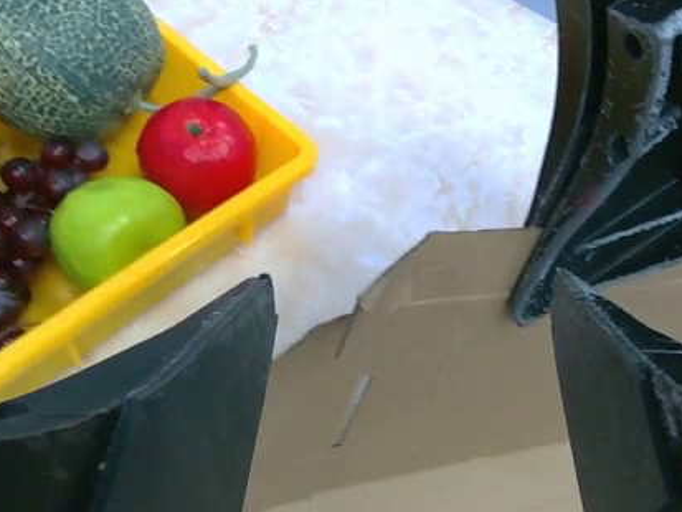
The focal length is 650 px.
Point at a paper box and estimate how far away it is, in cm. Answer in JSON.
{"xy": [367, 431], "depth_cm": 26.0}
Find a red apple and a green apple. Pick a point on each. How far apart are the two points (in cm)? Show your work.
Red apple: pixel (194, 142), depth ≈ 39.4 cm
Green apple: pixel (109, 220), depth ≈ 35.3 cm
Difference in the image plane ≈ 5.7 cm
Depth difference = 39.4 − 35.3 = 4.1 cm
Distance = √(difference in the image plane² + depth difference²) = √(5.7² + 4.1²) = 7.0 cm
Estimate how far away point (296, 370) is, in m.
0.218
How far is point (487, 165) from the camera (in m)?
0.538
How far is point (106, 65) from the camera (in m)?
0.387
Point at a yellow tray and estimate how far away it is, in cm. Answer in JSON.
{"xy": [73, 322], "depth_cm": 31.7}
